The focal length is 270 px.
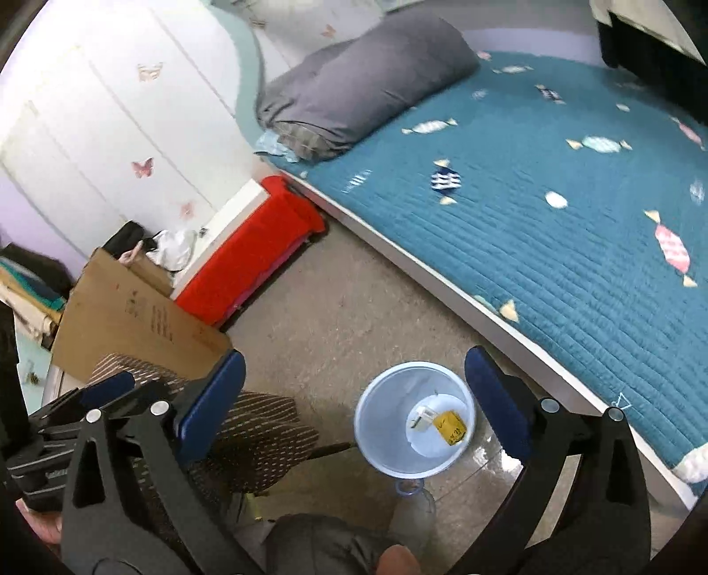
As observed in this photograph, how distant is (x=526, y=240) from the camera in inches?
14.84

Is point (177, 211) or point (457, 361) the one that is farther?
point (177, 211)

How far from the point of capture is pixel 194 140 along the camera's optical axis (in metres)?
1.081

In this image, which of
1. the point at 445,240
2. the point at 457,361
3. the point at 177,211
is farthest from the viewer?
the point at 177,211

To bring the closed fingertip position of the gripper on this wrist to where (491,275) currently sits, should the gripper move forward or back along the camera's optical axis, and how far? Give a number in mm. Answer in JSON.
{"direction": "forward", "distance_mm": 252}

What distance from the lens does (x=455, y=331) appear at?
78.9 cm

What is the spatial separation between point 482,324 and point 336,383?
60.8 cm

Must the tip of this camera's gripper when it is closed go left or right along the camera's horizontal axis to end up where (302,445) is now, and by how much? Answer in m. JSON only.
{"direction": "left", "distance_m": 0.086}

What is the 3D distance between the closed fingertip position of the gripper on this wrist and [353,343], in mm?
847

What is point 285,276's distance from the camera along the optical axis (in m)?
1.347

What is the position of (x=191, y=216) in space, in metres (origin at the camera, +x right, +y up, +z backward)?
(-0.886, 0.309, -1.265)

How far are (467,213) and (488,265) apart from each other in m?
0.127

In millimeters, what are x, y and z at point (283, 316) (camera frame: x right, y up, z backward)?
(-326, -194, -1197)

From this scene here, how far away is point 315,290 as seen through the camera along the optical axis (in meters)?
1.187

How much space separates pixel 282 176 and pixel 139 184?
78.9cm

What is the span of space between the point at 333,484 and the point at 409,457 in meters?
0.299

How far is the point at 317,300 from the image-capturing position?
114.9cm

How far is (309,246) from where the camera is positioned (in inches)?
54.48

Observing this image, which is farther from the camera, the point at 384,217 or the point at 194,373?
the point at 194,373

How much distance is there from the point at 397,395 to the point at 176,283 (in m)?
1.088

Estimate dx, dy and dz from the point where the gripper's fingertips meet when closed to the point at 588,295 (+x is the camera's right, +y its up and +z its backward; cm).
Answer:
(32.5, 0.5, -14.8)

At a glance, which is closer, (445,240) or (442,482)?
(445,240)

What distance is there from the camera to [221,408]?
81mm

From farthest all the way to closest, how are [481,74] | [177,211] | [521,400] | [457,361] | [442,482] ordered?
[177,211]
[481,74]
[457,361]
[442,482]
[521,400]

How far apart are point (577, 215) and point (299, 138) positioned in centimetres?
79.5

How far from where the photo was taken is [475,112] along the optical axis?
66.1 centimetres

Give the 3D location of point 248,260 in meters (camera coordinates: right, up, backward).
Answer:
(-0.496, 0.059, -1.198)
